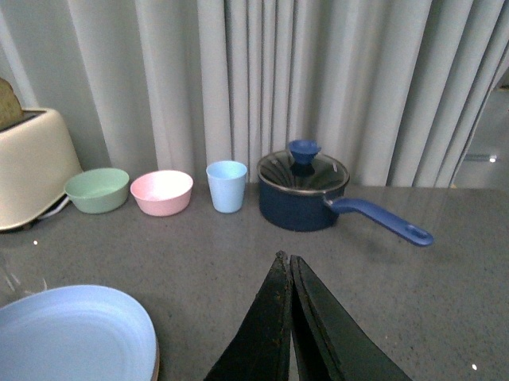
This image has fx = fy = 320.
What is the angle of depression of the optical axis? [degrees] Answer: 30 degrees
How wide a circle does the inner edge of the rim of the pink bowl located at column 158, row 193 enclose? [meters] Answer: 0.116 m
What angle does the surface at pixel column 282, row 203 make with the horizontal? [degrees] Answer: 88 degrees
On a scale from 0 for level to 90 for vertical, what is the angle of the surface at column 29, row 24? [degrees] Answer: 87 degrees
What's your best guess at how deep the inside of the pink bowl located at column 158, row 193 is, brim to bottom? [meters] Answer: 0.037 m
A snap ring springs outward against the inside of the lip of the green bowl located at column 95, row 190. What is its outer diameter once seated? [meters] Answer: 0.119 m
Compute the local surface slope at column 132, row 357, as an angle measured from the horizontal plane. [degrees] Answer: 22 degrees
